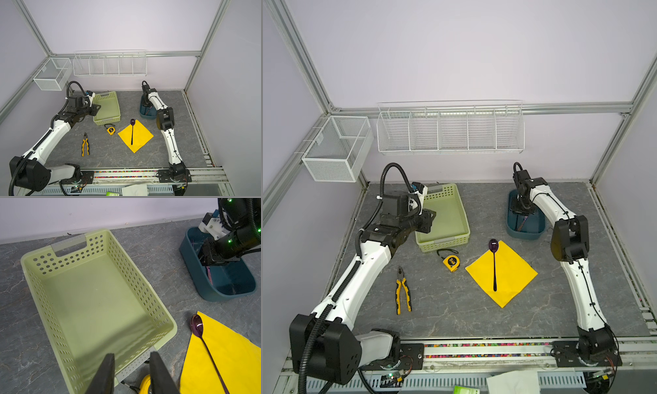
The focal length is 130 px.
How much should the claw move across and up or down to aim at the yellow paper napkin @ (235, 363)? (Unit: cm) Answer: Slide 26.8 cm right and 22.6 cm down.
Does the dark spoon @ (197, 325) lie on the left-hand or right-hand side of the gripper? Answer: For the dark spoon @ (197, 325), it's right.
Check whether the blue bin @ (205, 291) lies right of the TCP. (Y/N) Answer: Y.
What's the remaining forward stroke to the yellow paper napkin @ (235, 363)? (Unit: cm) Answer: 15.2 cm forward.
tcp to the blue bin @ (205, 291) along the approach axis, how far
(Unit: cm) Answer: About 26.8 cm, forward only.
